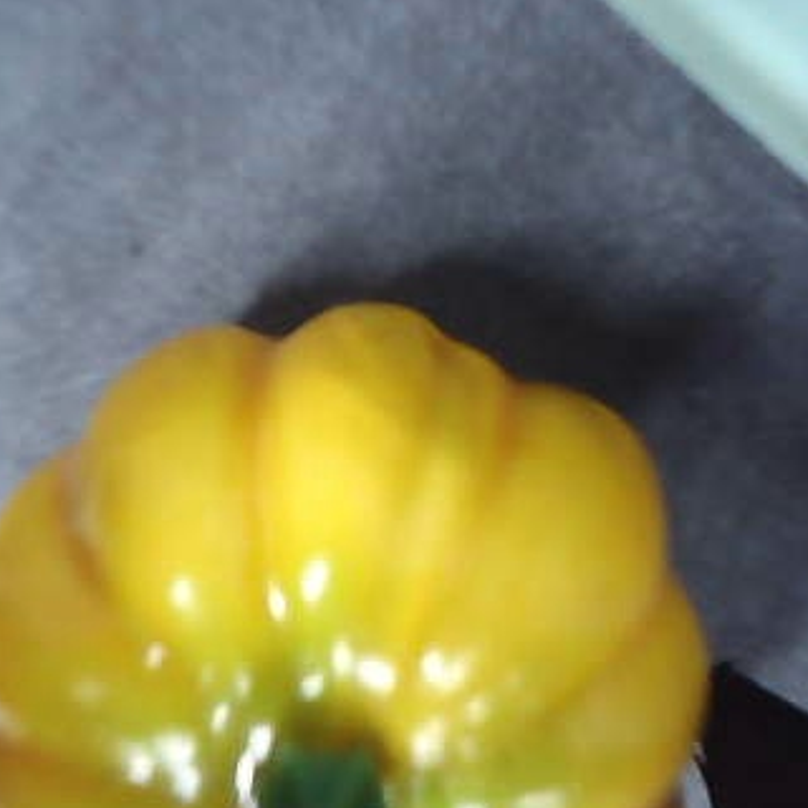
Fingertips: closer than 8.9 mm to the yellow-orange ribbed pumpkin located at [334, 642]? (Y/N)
N
